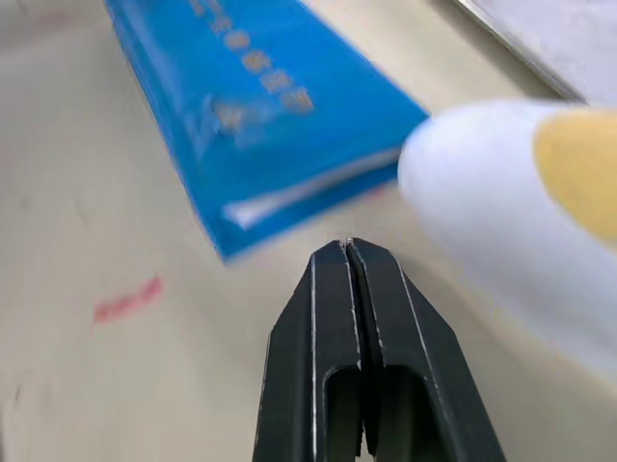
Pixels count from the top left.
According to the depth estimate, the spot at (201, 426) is 9.1cm from the camera.
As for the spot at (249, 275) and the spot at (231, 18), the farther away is the spot at (231, 18).
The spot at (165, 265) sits 11.6cm from the camera.
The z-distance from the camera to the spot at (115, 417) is 9.3cm.
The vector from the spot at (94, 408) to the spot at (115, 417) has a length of 0.6cm.
